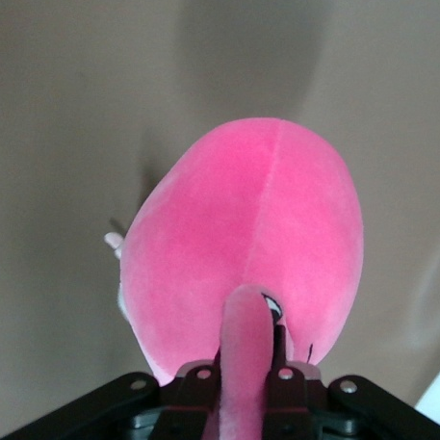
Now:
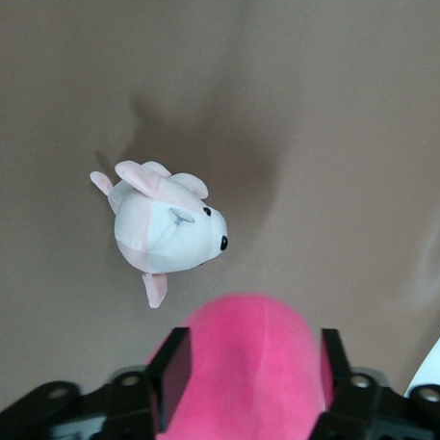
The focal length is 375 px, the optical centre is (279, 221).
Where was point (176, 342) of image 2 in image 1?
on the gripper
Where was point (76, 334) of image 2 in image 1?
[99, 363]
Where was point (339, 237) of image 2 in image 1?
hidden
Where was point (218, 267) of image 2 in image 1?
hidden
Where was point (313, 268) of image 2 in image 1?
hidden
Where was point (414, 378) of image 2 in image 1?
hidden
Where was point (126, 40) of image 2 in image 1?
[131, 126]
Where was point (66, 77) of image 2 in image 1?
[83, 158]
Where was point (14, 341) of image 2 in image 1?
[49, 367]
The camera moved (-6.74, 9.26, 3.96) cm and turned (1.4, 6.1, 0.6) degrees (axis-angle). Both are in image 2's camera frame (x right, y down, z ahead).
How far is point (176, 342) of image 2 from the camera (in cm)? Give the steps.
Match in image 1: it moves with the camera, so can't triangulate
Estimated depth ~ 14.5 cm
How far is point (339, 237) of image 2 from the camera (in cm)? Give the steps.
Match in image 1: hidden, so can't triangulate
Estimated depth ~ 55.4 cm
